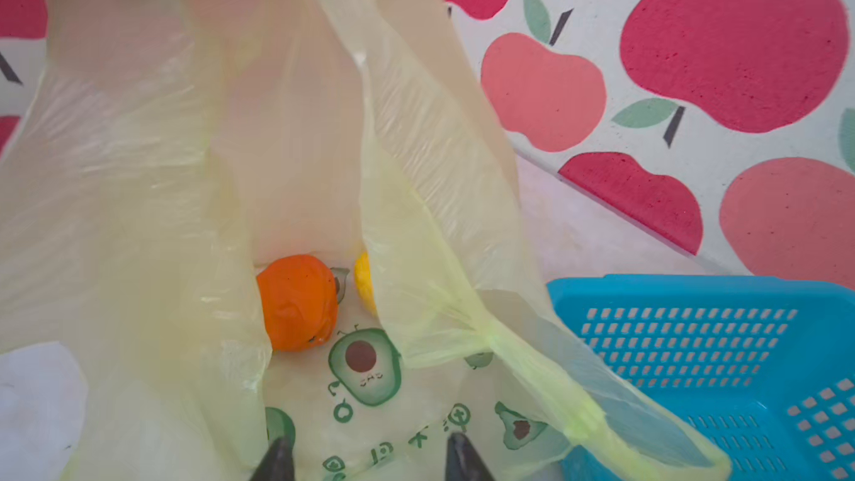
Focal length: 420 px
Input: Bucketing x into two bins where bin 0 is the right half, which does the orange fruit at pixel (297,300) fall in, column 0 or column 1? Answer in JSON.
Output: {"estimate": "column 1"}
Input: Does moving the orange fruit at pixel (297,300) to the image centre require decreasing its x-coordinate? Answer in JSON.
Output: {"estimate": "no"}
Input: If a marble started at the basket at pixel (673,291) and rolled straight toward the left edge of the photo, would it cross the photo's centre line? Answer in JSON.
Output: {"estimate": "yes"}
